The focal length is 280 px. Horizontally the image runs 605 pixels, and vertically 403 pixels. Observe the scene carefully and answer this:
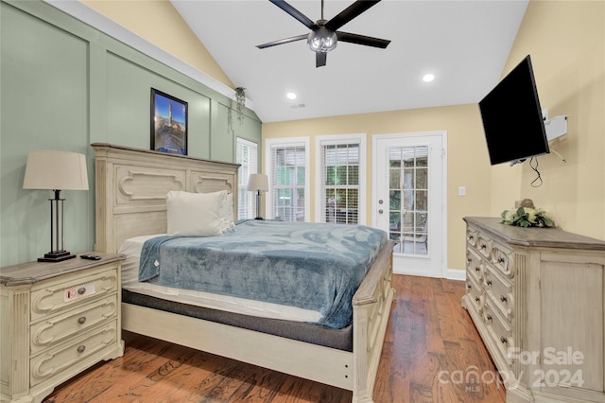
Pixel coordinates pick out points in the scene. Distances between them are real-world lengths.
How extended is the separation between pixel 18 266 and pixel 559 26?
166 inches

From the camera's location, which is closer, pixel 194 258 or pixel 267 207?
pixel 194 258

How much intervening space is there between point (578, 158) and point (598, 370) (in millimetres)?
1314

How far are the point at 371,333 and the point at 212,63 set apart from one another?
12.3ft

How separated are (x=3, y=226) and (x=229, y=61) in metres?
3.04

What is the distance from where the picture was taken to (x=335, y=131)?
465 centimetres

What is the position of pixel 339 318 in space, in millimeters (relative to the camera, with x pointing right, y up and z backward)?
(205, -642, -1535)

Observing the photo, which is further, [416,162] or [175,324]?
[416,162]

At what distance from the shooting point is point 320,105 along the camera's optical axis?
14.6ft

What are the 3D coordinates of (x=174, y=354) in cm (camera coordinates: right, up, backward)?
(-99, -119, -217)

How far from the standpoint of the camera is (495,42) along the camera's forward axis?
3143 mm

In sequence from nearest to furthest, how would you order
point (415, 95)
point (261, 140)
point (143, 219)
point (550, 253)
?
point (550, 253)
point (143, 219)
point (415, 95)
point (261, 140)

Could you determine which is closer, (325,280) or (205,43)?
(325,280)

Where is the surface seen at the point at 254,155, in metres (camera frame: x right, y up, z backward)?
(-0.84, 0.81, -4.90)

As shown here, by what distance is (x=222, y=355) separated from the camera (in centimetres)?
185

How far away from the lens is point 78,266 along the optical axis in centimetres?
178

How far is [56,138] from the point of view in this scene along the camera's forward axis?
80.7 inches

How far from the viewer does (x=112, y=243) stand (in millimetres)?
2277

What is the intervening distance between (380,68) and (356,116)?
95 centimetres

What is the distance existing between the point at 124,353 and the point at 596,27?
3.96 metres

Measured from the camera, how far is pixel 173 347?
2.27 metres

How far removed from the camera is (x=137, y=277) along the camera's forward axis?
2137 mm

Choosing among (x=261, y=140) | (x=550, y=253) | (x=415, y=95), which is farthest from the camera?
(x=261, y=140)
